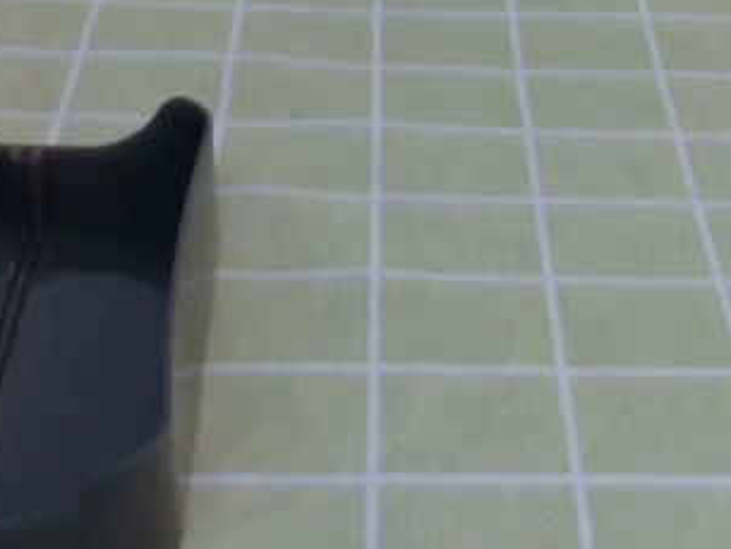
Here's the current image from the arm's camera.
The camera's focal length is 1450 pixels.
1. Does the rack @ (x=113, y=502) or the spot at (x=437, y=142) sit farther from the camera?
spot at (x=437, y=142)
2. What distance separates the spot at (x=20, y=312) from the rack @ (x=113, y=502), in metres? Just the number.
0.109
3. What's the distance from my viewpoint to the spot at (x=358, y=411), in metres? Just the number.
0.376
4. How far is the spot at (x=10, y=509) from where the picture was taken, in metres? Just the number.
0.346
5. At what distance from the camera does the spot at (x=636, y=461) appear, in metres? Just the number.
0.365
